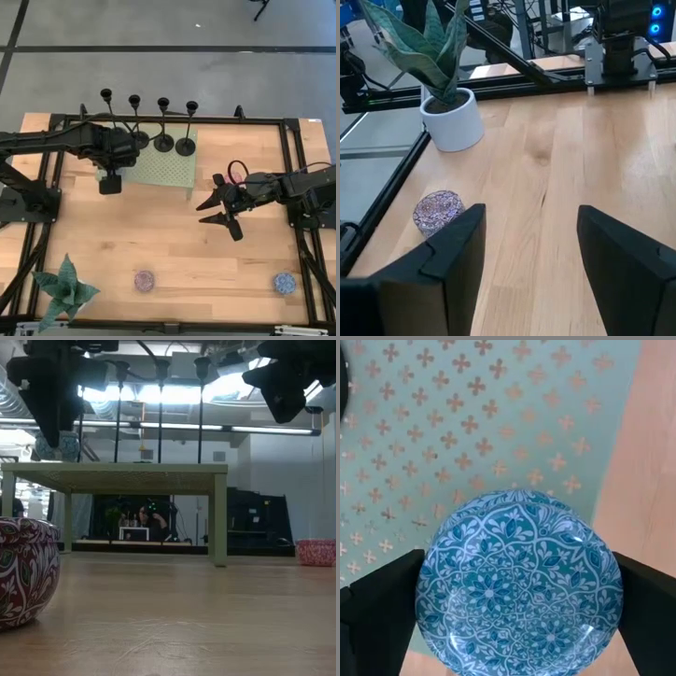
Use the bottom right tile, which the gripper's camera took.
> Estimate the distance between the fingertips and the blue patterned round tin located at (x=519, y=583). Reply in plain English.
From the fingertips, the distance to the blue patterned round tin located at (x=519, y=583) comes to 2.1cm.
